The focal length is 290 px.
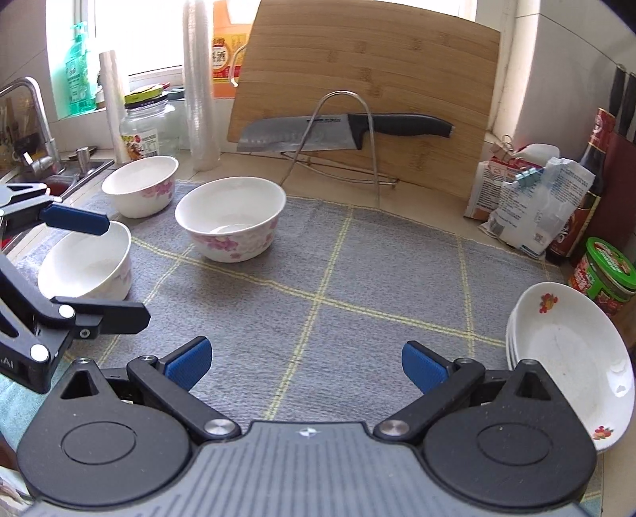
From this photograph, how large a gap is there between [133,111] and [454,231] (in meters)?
0.543

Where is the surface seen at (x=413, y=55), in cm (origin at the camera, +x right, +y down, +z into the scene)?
(13.5, -27.5, 28.1)

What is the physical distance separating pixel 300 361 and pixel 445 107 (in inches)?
13.04

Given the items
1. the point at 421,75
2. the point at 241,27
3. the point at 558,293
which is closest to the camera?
the point at 558,293

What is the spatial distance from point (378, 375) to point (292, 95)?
1.170ft

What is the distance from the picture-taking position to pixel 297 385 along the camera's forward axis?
20.8 cm

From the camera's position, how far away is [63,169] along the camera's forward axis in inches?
20.34

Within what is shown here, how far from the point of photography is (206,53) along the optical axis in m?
0.328

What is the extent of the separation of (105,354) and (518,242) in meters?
0.494

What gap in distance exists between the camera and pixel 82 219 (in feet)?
0.546

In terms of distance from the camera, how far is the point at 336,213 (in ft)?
1.208

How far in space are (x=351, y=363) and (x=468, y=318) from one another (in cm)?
13.0

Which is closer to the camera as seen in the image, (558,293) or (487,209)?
(558,293)

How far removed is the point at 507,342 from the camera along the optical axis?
0.200 m

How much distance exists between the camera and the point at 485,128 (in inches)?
11.16

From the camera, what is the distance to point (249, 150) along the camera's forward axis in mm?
400

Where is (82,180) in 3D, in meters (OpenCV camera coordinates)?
(-0.443, -0.181, 0.437)

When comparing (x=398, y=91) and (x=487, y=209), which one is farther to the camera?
(x=487, y=209)

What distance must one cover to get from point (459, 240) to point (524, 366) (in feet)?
1.024

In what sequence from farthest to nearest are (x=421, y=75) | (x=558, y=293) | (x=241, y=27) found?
(x=241, y=27)
(x=421, y=75)
(x=558, y=293)

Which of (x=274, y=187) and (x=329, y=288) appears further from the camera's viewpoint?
(x=274, y=187)

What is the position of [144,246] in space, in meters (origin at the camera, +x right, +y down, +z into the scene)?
(-0.190, -0.030, 0.306)

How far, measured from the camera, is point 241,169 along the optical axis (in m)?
0.455
